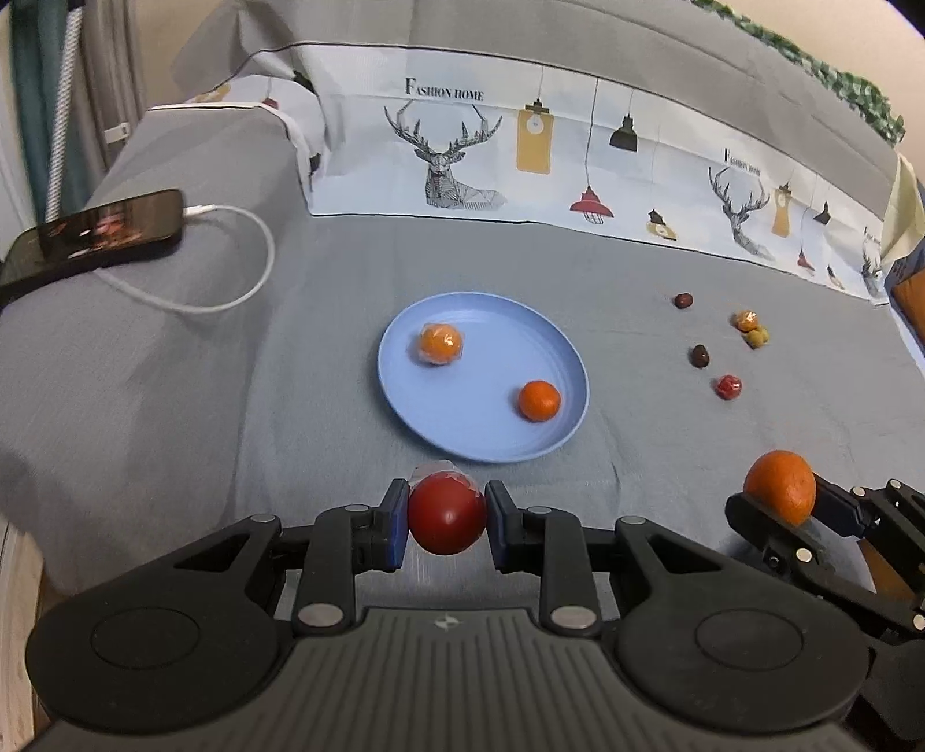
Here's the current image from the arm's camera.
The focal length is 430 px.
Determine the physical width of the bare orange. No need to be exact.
4 cm
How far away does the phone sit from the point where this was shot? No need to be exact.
22 cm
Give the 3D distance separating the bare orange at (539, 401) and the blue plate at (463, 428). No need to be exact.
7 cm
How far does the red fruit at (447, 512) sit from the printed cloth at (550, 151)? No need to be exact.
69 cm
